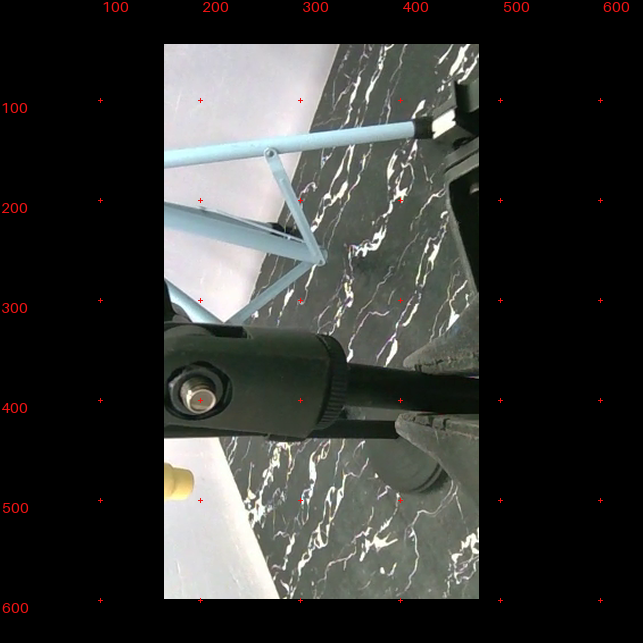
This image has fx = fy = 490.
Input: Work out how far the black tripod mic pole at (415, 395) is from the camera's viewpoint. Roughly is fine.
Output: 11 centimeters
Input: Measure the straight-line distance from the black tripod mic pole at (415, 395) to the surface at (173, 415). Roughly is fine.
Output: 5 centimeters
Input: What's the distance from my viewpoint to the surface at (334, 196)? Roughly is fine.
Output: 62 centimeters
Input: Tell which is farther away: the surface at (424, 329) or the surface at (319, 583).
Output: the surface at (319, 583)
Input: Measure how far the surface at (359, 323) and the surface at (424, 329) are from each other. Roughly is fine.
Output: 11 centimeters
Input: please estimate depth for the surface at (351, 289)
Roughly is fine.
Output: 56 centimeters
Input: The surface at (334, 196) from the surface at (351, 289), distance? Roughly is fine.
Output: 13 centimeters
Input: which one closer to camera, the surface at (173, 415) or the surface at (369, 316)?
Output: the surface at (173, 415)
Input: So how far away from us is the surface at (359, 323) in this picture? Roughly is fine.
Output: 54 centimeters
